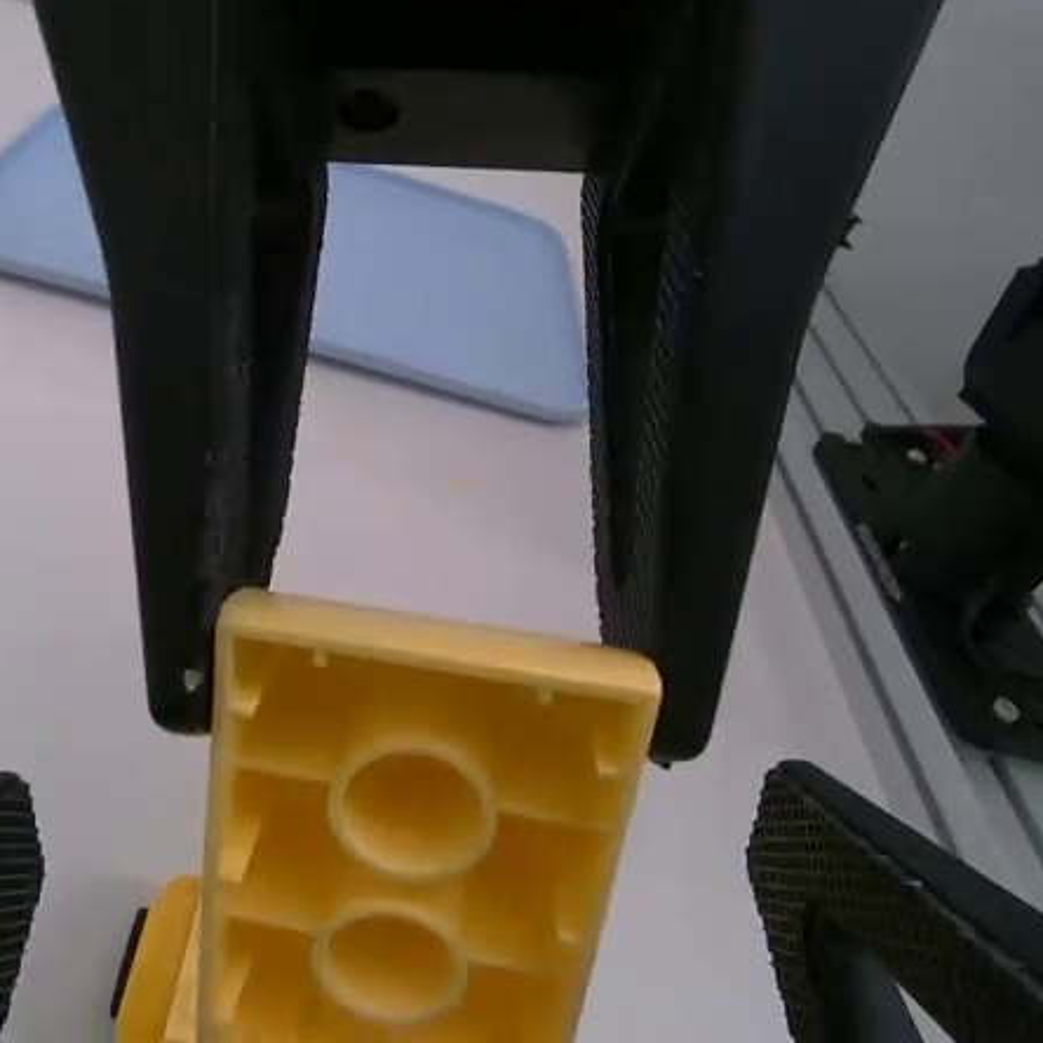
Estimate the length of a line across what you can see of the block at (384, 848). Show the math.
Physical size ≈ 3.2 cm
Edge pixels: (209, 806), (606, 903)
Apparent size = √((606 - 209)² + (903 - 806)²) = 409 px
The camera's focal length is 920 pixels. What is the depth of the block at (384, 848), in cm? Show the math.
Distance = focal length × physical size / apparent size = 920 × 3.2 / 409 = 7.2 cm
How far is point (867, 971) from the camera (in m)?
0.081
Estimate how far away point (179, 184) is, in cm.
6.4
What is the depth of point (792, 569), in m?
0.486
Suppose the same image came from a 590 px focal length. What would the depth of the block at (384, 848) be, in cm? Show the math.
Distance = focal length × physical size / apparent size = 590 × 3.2 / 409 = 4.6 cm
